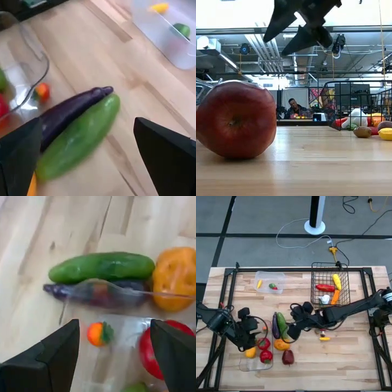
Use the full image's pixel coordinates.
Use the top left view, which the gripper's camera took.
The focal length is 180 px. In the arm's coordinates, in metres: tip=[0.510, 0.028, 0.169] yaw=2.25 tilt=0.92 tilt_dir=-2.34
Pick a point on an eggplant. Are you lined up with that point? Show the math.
Eggplant: pixel (72, 111)
Where the gripper would land if lowered vertically: (101, 171)
Error right in the image ≈ -0.038 m
Error up in the image ≈ 0.079 m
Image right, in the arm's axes = (cos(yaw), sin(yaw)) = (cos(2.25), sin(2.25)) = (-0.628, 0.778)
Image up, in the arm's axes = (-sin(yaw), cos(yaw)) = (-0.778, -0.628)
Move = error right × image right + error up × image up = -0.038 × (-0.628, 0.778) + 0.079 × (-0.778, -0.628) = (-0.038, -0.079) m
Goal = tip + move = (0.510, 0.028) + (-0.038, -0.079) = (0.472, -0.051) m
Distance to move = √((-0.038)² + (-0.079)²) = 0.088 m
Lined up (within 0.02 m)? 0.088 ≥ 0.02, so no
